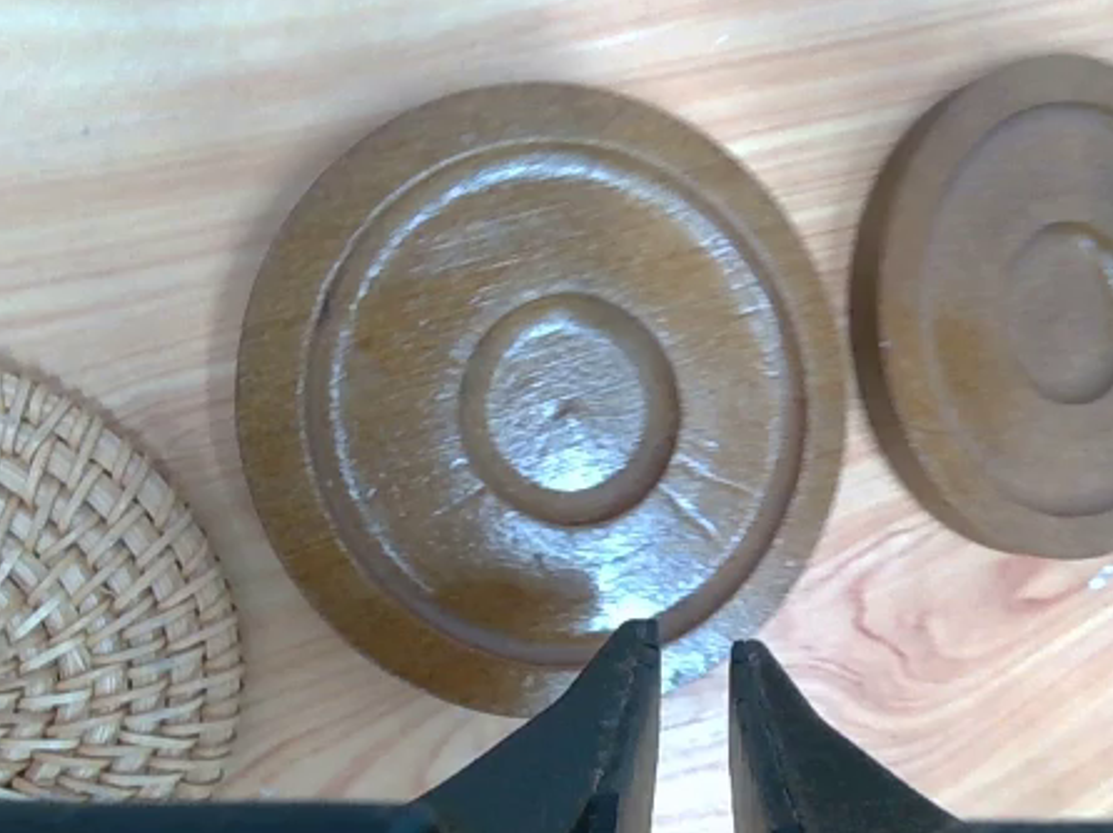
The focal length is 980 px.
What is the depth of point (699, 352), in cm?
18.1
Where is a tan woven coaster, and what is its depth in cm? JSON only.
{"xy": [61, 644], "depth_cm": 14.5}
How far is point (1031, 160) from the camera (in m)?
0.207
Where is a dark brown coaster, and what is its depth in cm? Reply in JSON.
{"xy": [542, 405], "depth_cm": 17.1}
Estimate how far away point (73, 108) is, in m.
0.144
